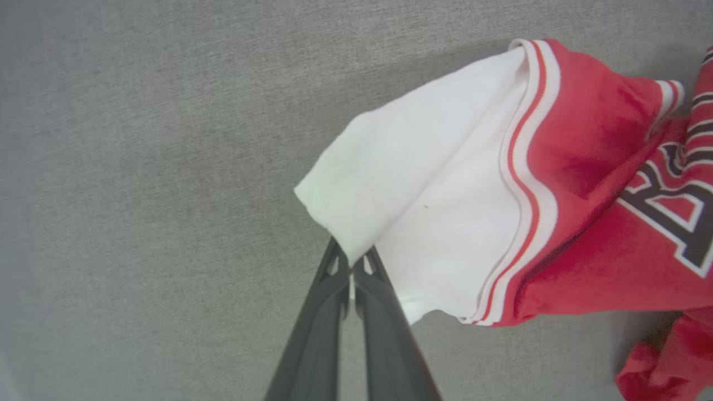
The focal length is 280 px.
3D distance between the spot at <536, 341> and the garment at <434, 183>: 5.4 in
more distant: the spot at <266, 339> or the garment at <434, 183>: The spot at <266, 339>
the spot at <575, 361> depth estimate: 7.4 in
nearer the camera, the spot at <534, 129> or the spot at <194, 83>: The spot at <534, 129>
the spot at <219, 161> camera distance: 7.0 in
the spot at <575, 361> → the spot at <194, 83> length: 12.6 in
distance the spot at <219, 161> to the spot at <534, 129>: 7.5 in
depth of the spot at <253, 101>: 6.8 in
